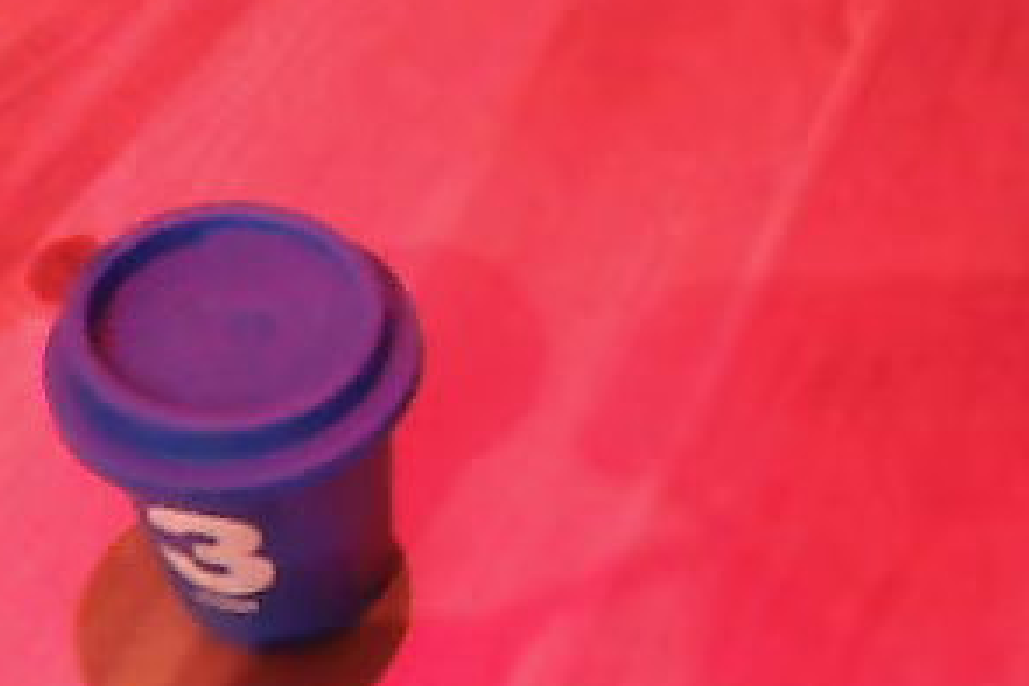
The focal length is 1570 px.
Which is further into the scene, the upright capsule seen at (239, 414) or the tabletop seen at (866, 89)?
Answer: The tabletop.
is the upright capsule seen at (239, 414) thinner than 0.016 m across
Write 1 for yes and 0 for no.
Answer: 0
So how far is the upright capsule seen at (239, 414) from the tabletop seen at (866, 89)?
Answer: 5.4 in.
